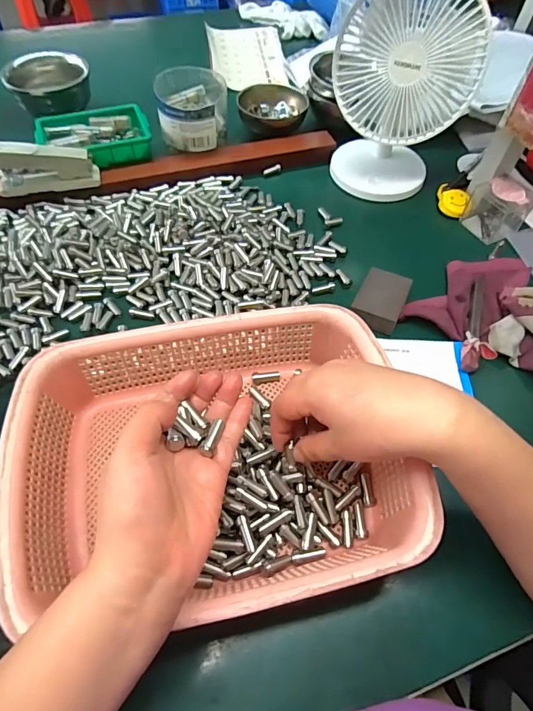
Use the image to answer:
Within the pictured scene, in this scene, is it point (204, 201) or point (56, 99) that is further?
point (56, 99)

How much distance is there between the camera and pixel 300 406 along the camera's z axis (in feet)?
0.951

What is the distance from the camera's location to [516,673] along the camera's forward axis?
1.286 ft

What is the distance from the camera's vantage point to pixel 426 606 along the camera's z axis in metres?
0.318

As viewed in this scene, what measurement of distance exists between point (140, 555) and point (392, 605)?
0.212 metres

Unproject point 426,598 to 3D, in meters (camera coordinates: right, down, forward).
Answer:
(0.122, 0.186, 0.321)

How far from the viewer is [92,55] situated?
86.1 centimetres

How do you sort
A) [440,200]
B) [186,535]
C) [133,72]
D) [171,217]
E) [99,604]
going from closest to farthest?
[99,604], [186,535], [171,217], [440,200], [133,72]

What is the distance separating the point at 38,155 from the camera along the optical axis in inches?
19.85

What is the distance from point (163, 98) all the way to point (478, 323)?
1.645ft

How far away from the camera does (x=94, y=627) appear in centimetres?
19.5

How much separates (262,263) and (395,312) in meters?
0.163

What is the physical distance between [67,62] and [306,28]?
0.486 metres

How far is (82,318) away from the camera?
45.0 cm

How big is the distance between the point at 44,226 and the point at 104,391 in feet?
0.831

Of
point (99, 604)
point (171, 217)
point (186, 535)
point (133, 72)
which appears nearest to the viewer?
point (99, 604)

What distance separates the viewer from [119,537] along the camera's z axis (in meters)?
0.205

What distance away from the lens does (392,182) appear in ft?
1.928

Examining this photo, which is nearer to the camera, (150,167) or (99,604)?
(99,604)

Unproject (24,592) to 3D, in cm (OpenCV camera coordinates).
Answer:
(-15.1, 14.8, 25.7)

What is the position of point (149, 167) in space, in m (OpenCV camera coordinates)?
(-0.161, -0.258, 0.580)

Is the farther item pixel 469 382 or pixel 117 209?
pixel 117 209

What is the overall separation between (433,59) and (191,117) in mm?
297
